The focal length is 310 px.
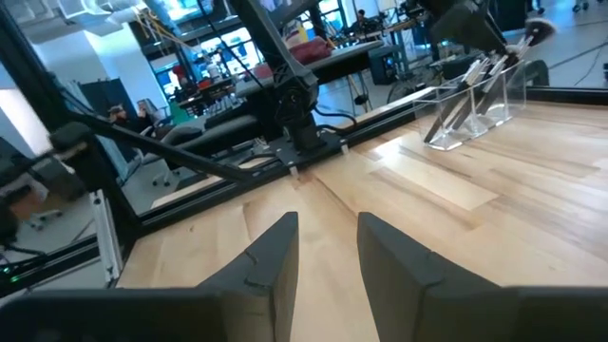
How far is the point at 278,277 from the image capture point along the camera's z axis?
62 mm

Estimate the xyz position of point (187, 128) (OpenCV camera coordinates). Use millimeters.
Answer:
(-336, -131, 913)

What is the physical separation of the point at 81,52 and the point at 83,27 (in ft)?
1.06

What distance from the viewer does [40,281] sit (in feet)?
1.67

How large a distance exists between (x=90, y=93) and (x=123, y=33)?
92.8 centimetres

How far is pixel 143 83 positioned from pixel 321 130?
4.38 metres

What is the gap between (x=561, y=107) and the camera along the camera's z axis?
46.2cm

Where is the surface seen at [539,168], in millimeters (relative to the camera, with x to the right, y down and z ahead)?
(271, -5, 347)

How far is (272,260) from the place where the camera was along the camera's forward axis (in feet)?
0.23

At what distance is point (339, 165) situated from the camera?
0.54m

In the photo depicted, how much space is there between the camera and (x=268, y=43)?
1.714 feet

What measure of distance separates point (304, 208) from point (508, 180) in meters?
0.25

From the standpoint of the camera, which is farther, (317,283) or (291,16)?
(291,16)

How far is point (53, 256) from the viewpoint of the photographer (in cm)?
53.5

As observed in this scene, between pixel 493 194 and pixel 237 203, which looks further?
pixel 237 203

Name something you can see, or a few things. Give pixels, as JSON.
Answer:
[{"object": "clear container", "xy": [475, 100]}]

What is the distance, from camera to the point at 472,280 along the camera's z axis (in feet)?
0.20

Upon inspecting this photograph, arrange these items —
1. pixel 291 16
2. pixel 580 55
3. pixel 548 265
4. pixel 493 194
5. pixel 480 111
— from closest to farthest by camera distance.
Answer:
pixel 548 265
pixel 493 194
pixel 480 111
pixel 291 16
pixel 580 55
